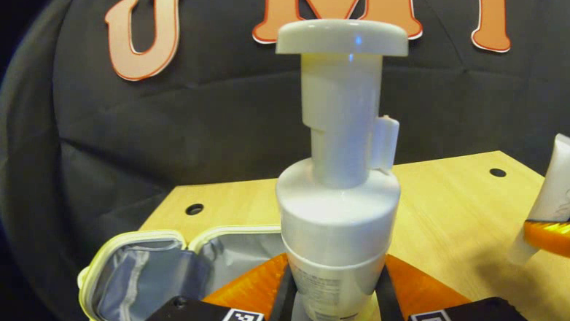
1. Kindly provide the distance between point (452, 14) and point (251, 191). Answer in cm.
73.6 centimeters
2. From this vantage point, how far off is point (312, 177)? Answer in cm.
8.7 centimeters
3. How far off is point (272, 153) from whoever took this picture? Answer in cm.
61.1 centimeters
